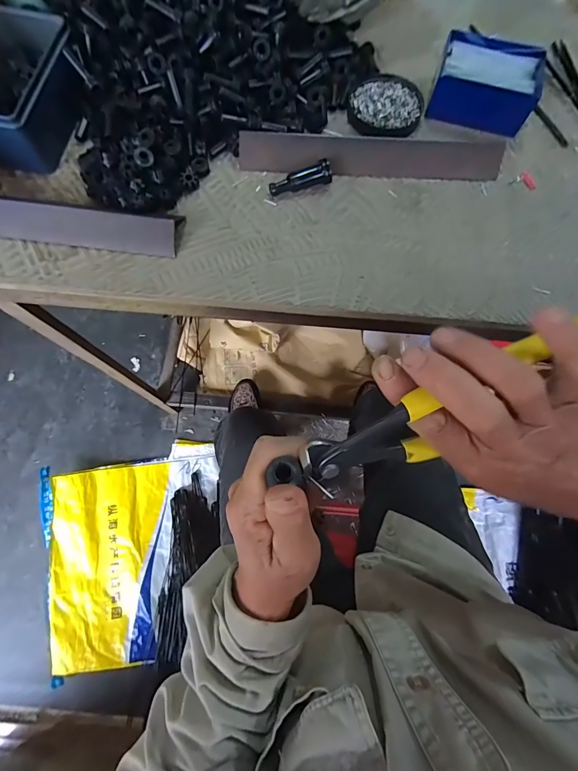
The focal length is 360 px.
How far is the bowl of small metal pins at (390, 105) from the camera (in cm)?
42.2
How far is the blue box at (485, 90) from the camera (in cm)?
42.5
